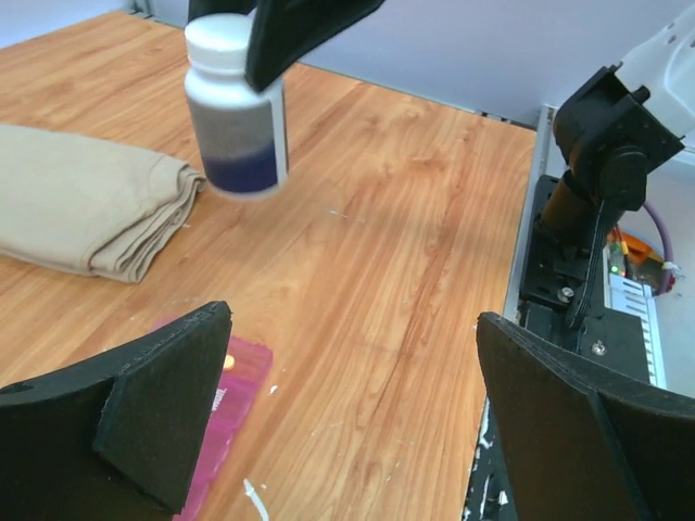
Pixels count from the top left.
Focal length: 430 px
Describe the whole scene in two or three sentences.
A wood-grain tabletop holds a folded beige cloth and a pink translucent plastic bag, while black fingers at the top hold a white-capped bottle above the table. Two open dark gripper jaws reach in from the lower corners. On the right, black mechanical parts are mounted beside the table edge, with some wiring behind them.

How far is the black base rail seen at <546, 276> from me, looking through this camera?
14.9 in

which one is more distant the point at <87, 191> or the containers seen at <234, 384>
The point at <87, 191>

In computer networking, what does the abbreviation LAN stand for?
Local area network

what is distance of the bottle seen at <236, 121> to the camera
8.3 in

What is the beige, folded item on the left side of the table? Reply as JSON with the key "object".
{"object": "folded cloth"}

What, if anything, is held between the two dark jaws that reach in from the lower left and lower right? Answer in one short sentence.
Those two jaws are open and hold nothing.

